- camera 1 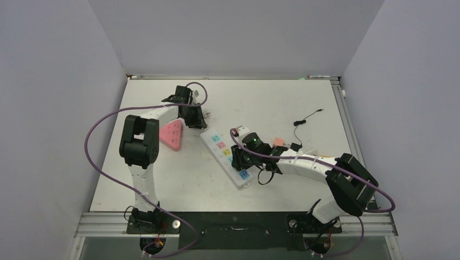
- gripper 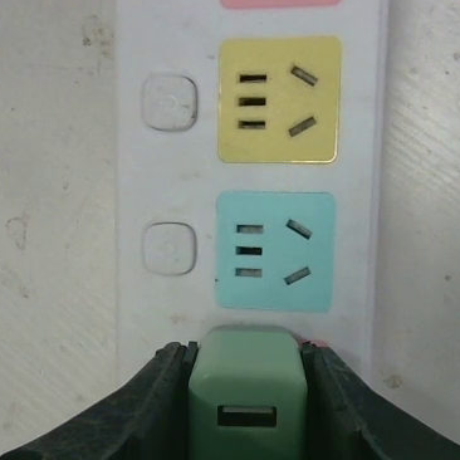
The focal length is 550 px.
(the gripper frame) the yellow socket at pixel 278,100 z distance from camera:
15.7 centimeters
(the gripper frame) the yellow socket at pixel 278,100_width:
3.5 centimeters
